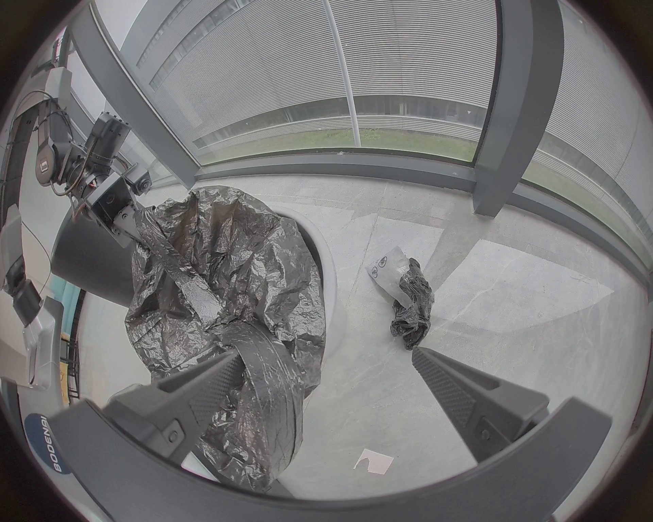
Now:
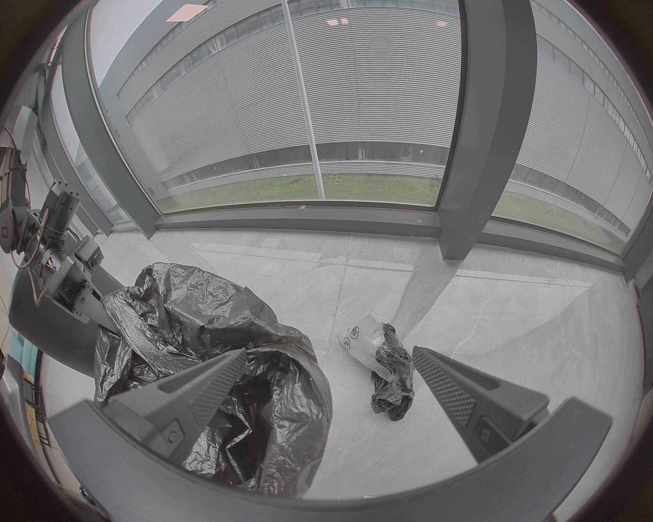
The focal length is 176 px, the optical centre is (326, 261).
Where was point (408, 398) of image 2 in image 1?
[424, 326]
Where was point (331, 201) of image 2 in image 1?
[369, 148]
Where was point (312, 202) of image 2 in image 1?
[350, 149]
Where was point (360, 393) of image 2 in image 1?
[381, 320]
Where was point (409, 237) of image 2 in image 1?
[443, 189]
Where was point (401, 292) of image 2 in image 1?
[430, 236]
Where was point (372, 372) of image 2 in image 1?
[395, 301]
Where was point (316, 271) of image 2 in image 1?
[351, 210]
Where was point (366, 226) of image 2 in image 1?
[401, 173]
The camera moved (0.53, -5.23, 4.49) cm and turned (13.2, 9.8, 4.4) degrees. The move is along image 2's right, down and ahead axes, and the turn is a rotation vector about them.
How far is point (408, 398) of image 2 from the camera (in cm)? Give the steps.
Same point in image 1: (424, 326)
Lens distortion: too large to triangulate
Estimated depth: about 23.1 cm
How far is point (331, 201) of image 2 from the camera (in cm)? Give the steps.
Same point in image 1: (369, 148)
Lens distortion: too large to triangulate
Estimated depth: about 54.3 cm
